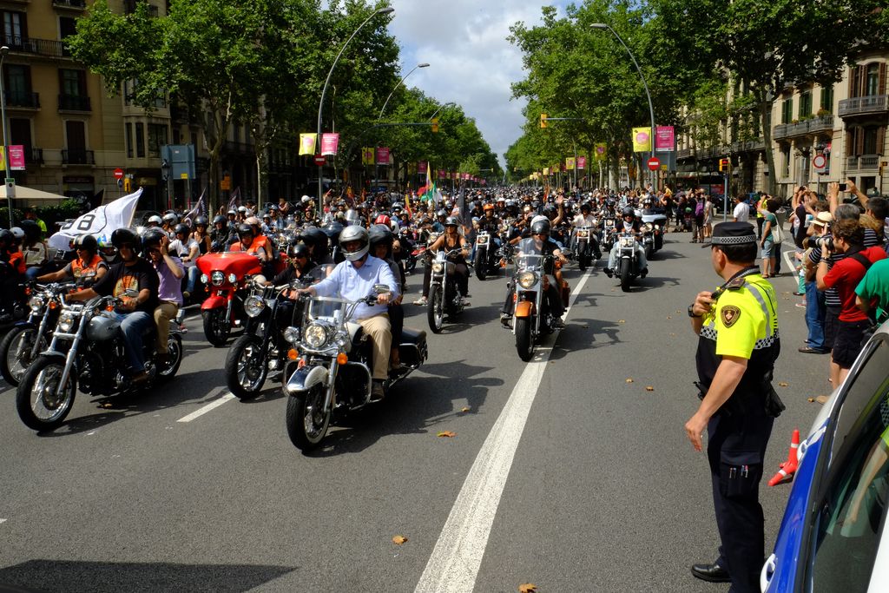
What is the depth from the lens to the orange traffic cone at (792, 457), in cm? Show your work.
Edges: (798, 429), (770, 486)
Real size across the line of sight ≈ 24.4 cm
Apparent size = √((798 − 770)² + (486 − 429)²) = 64 px
Focal length ≈ 830 px
Distance = focal length × real size / apparent size = 830 × 24.4 / 64 = 316.4 cm
